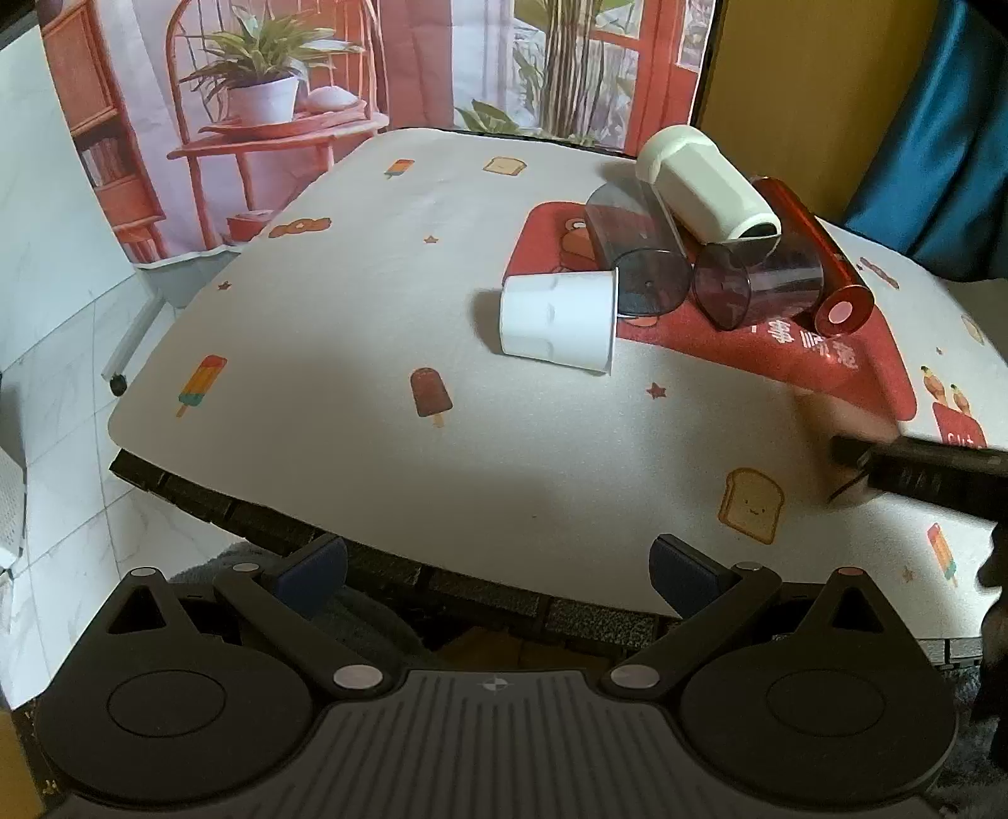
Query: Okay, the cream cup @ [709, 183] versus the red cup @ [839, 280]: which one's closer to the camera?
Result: Checking the cream cup @ [709, 183] against the red cup @ [839, 280], the one with less depth is the red cup.
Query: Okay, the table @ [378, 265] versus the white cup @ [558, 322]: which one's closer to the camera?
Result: Checking the table @ [378, 265] against the white cup @ [558, 322], the one with less depth is the white cup.
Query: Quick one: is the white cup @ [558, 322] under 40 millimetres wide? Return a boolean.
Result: false
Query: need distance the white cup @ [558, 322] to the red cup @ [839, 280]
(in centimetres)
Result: Taking depth into account, the white cup @ [558, 322] and the red cup @ [839, 280] are 23.8 centimetres apart.
